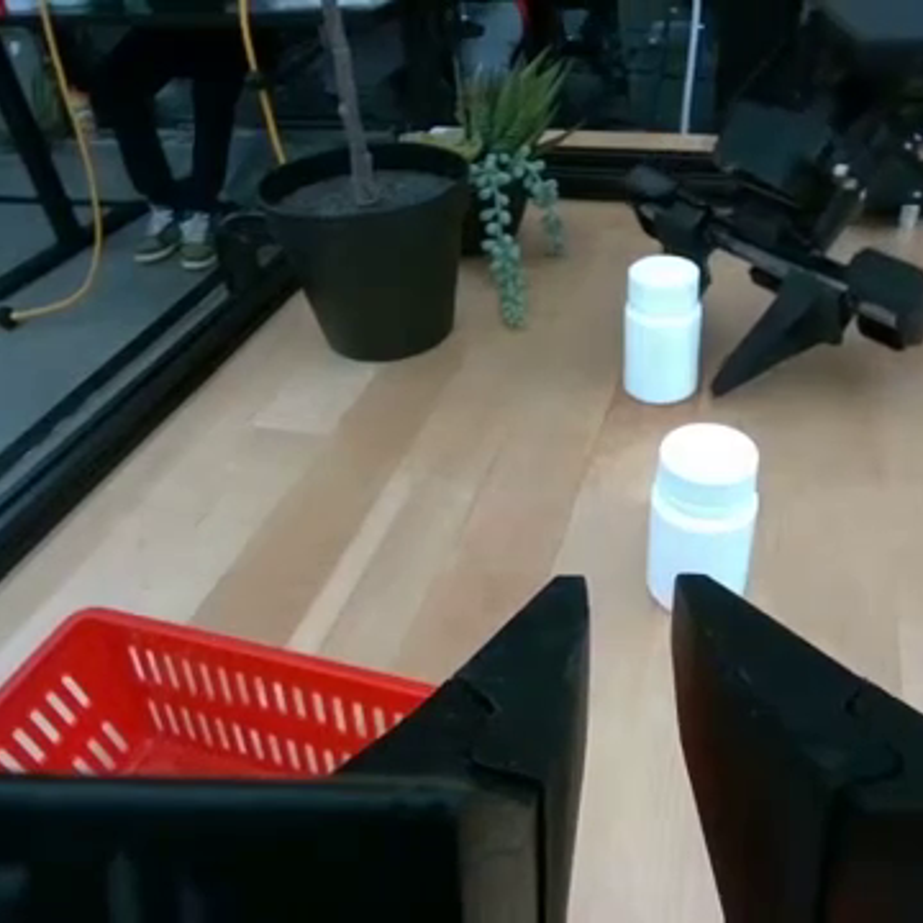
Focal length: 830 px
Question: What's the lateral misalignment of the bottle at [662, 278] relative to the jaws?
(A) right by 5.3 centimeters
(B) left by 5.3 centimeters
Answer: A

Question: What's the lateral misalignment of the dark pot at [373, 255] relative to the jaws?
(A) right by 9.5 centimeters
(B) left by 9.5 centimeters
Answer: B

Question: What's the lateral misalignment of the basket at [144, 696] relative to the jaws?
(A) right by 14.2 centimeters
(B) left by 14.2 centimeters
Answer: B

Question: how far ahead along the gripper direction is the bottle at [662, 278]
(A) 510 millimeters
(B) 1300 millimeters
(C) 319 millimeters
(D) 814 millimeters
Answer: C

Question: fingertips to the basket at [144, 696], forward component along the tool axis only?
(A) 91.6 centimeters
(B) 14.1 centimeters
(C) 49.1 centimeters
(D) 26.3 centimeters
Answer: B

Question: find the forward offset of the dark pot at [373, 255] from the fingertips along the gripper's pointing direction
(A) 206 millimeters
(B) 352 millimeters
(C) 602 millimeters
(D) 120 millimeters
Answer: B

